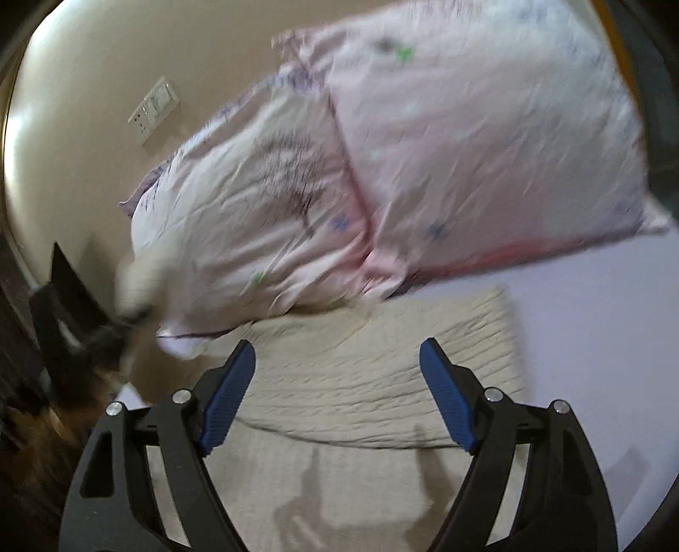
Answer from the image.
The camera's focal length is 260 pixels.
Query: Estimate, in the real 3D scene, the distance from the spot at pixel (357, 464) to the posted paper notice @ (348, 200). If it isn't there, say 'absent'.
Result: absent
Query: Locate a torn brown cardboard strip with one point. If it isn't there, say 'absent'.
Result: absent
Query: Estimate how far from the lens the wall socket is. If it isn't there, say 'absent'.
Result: About 37.2 cm
